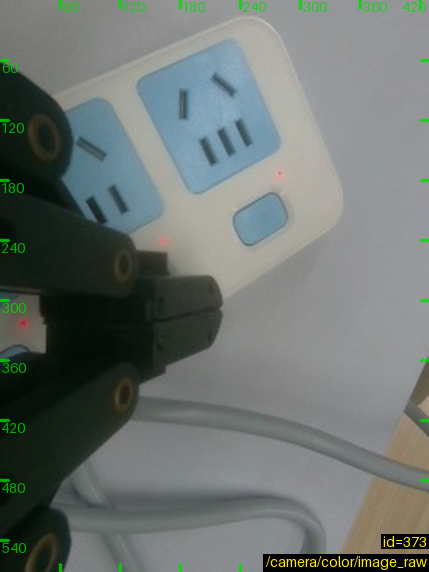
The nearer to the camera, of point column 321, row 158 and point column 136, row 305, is point column 136, row 305.
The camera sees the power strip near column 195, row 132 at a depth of 4 in.
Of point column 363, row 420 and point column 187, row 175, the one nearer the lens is point column 187, row 175.
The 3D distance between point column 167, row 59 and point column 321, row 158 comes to 2 in.
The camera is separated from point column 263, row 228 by 5 in.
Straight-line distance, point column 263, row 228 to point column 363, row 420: 5 in.
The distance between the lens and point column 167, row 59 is 4 in.
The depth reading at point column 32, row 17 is 5 in.
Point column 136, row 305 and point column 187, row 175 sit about 2 in from each other.
